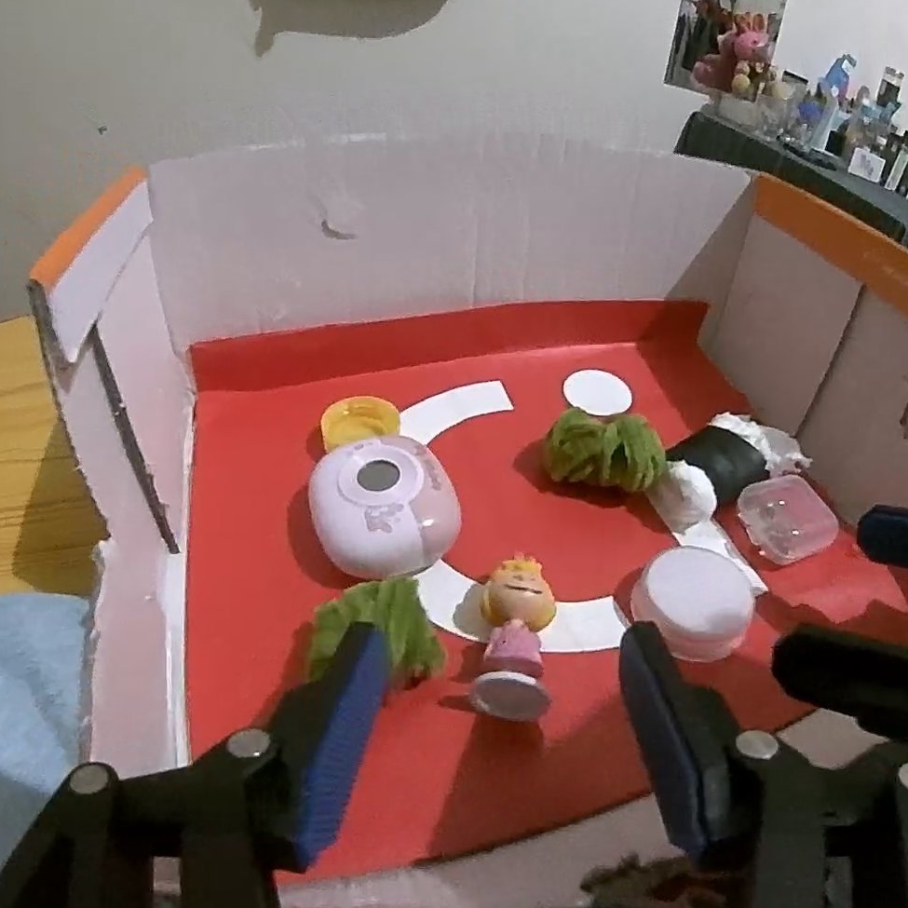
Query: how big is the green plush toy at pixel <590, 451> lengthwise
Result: About 44 millimeters
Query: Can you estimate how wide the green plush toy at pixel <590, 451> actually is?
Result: About 24 millimeters
